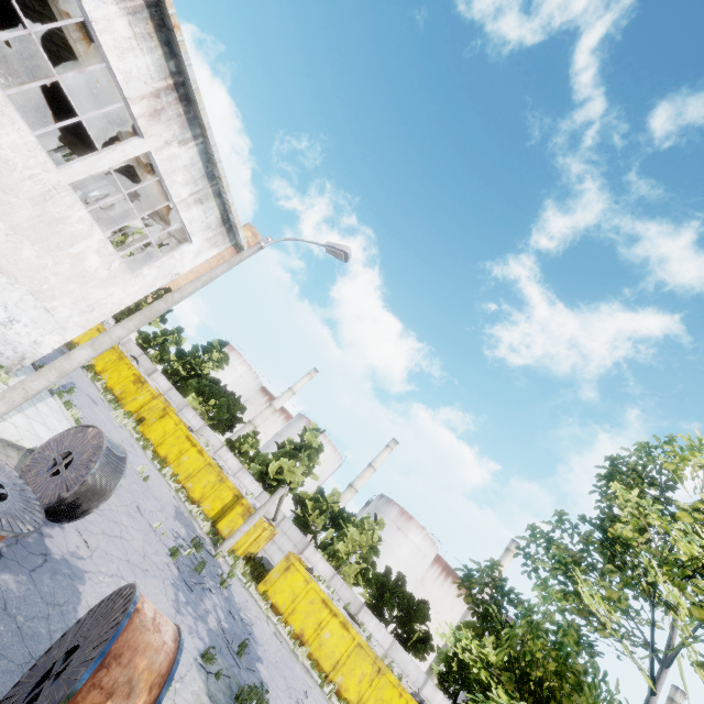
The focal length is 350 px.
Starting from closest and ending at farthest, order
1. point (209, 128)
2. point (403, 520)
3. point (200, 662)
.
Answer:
point (200, 662) → point (209, 128) → point (403, 520)

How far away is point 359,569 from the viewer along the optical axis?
28.4m

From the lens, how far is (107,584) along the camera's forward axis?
8398 mm

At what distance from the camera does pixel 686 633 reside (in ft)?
17.3

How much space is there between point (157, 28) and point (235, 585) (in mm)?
22034

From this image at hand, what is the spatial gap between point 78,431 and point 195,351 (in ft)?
109

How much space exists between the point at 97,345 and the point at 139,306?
34223mm

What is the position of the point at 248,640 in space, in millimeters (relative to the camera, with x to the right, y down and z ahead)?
(-3952, 10978, 13383)

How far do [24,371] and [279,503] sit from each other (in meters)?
14.4

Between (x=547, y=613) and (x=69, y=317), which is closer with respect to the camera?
(x=547, y=613)

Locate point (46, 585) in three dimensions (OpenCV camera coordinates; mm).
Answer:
(-5823, 4459, 6715)

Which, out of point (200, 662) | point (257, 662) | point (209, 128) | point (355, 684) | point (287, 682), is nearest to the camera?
point (200, 662)

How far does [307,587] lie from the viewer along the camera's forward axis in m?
20.3

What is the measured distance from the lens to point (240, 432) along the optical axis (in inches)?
2488

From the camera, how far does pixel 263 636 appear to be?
1530 centimetres

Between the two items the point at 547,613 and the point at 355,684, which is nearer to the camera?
the point at 547,613

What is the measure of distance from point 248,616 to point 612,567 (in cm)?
1497

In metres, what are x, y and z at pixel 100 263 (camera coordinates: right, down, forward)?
(-8.71, -3.07, 12.20)

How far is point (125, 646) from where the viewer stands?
3.85 meters

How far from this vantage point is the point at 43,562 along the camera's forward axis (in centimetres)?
711

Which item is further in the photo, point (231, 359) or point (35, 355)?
point (231, 359)

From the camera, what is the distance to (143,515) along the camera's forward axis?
45.2ft

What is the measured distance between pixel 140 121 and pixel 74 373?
18.4 meters
